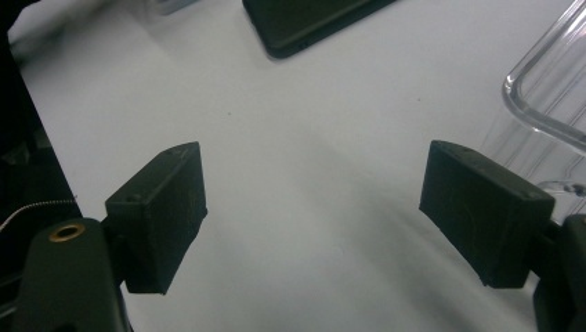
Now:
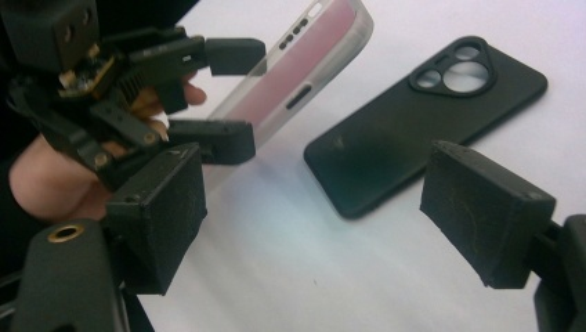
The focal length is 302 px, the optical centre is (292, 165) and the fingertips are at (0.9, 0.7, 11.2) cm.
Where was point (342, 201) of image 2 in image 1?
[270, 35]
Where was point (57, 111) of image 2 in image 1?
out of view
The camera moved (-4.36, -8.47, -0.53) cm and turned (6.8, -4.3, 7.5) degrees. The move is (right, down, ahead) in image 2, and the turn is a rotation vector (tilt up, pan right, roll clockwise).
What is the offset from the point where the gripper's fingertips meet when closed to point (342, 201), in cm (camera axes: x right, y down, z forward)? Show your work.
Match in image 1: (270, 35)
Lens distortion: small
Without the rotation = (270, 35) rotated by (-6.8, 4.3, -7.5) degrees = (279, 78)
Disparity in y = 78 − 201 = -123 px
Pixels from centre = 78 − 165 = -87 px
Depth = (focal length × move down − pixels from centre × move ahead) / disparity = (302 × (-8.47) − (-87) × (-0.53)) / (-123) = (-2557.94 − 46.11) / (-123) = -2604.05 / (-123) = 21.2 cm
Right of the camera = (x − centre x) × depth / focal length = (342 − 292) × 21.2 / 302 = 3.5 cm
Down from the camera = (y − centre y) × depth / focal length = (201 − 165) × 21.2 / 302 = 2.5 cm
From the fingertips = (right, down, depth) − fingertips = (3.5, 2.5, 21.2) − (0.9, 0.7, 11.2) = (2.6, 1.8, 10.0) cm
If I closed now, would that point be between the fingertips? no
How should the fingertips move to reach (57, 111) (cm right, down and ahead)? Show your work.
Match in image 1: out of view, so can't triangulate
Depth by eye ≈ 15.4 cm
Right of the camera ≈ -12.2 cm
Down from the camera ≈ -2.8 cm
From the fingertips = (right, down, depth) − fingertips = (-12.2, -2.8, 15.4) − (0.9, 0.7, 11.2) = (-13.1, -3.5, 4.2) cm
If I closed now, would that point be between the fingertips? no
